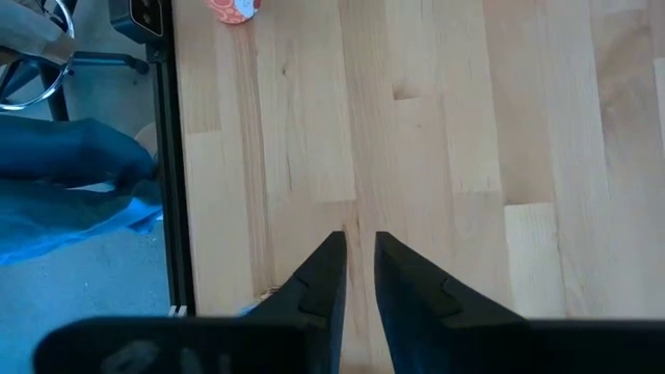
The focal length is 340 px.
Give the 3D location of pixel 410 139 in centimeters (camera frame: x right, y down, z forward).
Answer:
(8.1, -4.6, 33.6)

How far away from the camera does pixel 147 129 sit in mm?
1208

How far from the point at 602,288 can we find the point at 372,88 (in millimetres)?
287

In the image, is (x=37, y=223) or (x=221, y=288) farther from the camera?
(x=37, y=223)

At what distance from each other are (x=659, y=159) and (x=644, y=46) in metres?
0.10

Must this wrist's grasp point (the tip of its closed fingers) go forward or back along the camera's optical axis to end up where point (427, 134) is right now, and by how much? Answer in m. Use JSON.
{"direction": "forward", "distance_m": 0.224}

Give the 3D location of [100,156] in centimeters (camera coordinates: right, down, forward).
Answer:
(-69.5, -8.7, 100.5)

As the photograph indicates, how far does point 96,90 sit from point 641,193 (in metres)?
1.61

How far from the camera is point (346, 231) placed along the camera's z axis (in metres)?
0.35

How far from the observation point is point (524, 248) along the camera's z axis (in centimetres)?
31.9

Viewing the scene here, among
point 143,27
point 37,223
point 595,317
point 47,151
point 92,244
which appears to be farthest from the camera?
point 92,244

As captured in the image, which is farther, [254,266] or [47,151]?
[47,151]

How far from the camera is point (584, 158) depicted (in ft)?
1.02

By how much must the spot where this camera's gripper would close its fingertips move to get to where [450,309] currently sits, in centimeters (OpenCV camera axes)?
(1.2, 0.5, -4.7)

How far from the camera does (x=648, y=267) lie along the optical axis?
0.30m

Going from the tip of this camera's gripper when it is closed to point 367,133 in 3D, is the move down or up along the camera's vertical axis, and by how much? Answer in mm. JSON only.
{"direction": "up", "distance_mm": 71}

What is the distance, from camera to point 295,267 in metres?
0.35

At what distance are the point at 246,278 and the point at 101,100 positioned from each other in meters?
1.31

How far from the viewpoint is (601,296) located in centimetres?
30.8

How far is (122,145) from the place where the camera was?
1100 millimetres

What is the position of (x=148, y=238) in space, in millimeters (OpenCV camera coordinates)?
(-686, 200, 1257)

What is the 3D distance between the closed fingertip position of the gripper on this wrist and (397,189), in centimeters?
23.6

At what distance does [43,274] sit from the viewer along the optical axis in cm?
132.3

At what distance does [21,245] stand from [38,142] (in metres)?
0.26

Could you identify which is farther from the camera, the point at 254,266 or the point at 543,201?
the point at 254,266

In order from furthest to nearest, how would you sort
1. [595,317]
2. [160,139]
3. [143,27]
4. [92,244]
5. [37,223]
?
[92,244], [37,223], [160,139], [143,27], [595,317]

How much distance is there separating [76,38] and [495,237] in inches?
65.46
